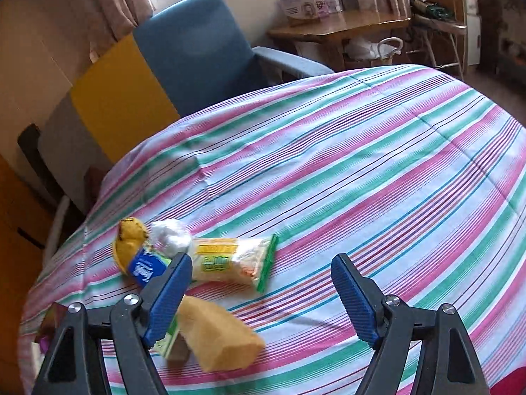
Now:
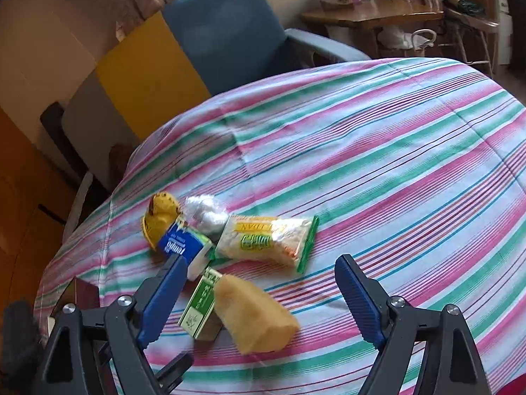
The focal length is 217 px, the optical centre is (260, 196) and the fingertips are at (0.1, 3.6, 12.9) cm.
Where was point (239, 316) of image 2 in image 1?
[202, 336]
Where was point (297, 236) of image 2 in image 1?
[255, 256]
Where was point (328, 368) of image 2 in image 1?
[298, 383]
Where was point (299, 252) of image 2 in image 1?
[257, 272]
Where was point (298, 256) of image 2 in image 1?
[257, 276]
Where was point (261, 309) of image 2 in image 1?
[225, 328]
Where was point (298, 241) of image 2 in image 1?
[256, 261]
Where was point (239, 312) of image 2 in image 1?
[202, 332]
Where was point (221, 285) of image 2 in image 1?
[182, 307]
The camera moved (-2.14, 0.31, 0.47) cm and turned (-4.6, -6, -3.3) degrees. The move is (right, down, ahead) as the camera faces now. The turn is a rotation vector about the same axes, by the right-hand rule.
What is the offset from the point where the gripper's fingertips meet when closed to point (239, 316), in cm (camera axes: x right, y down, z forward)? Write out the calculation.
Same point in image 1: (202, 336)
Lens distortion: too large to triangulate
Depth by eye ≈ 14.3 cm
Right of the camera ≈ -1.6 cm
Down from the camera ≈ 9.0 cm
From the fingertips = (right, down, depth) - fingertips = (-1.6, 9.0, 14.3) - (0.1, 3.6, 12.9) = (-1.7, 5.4, 1.4) cm
Is that point where the fingertips would close? no
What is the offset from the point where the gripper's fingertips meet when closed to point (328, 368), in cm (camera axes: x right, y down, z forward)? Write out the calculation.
Same point in image 1: (298, 383)
Lens distortion: too large to triangulate
Depth by eye ≈ 13.6 cm
Right of the camera ≈ 5.8 cm
Down from the camera ≈ 14.8 cm
From the fingertips = (right, down, depth) - fingertips = (5.8, 14.8, 13.6) - (0.1, 3.6, 12.9) = (5.7, 11.2, 0.7) cm
Is that point where the fingertips would close? no
